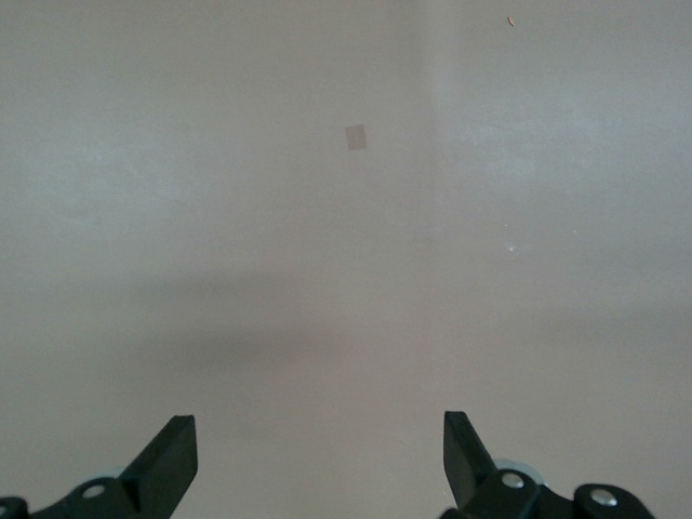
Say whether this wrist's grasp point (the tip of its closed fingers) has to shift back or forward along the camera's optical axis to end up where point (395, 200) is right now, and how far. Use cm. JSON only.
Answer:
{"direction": "forward", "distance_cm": 37.2}

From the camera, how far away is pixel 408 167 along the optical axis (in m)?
0.529

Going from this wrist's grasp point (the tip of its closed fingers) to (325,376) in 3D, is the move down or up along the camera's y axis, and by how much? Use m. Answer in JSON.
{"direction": "down", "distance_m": 0.092}

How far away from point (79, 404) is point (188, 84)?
473 mm

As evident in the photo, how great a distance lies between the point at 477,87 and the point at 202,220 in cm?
38.6

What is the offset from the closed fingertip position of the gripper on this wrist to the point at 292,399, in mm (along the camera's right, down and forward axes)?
(-69, 126, 419)

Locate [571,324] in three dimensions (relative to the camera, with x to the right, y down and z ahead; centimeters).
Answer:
(29.3, 8.0, 54.9)

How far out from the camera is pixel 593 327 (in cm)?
54.8

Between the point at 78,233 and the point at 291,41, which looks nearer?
the point at 291,41

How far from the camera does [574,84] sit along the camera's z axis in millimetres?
505

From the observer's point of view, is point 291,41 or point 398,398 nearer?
point 291,41

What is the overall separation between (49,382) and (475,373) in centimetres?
60.1

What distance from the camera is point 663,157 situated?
51.3cm

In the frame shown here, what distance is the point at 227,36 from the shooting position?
0.515m

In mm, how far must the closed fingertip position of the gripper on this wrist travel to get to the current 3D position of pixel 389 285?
395

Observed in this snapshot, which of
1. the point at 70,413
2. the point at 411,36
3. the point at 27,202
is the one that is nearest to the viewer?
the point at 411,36

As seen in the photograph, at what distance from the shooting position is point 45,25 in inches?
20.55

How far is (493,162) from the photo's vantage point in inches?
20.60

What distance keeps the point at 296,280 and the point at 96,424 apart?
366mm

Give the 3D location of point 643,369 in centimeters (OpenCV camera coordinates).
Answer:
(39.3, 14.0, 55.4)

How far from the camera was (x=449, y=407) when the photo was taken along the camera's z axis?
57.4cm

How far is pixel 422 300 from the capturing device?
21.80 inches

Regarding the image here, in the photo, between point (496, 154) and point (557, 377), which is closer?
point (496, 154)

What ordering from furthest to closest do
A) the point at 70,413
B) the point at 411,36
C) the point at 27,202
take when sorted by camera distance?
the point at 70,413, the point at 27,202, the point at 411,36

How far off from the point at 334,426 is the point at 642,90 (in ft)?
1.913

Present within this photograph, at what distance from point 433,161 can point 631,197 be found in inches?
9.99

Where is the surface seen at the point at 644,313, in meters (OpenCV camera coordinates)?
(0.386, 0.064, 0.543)
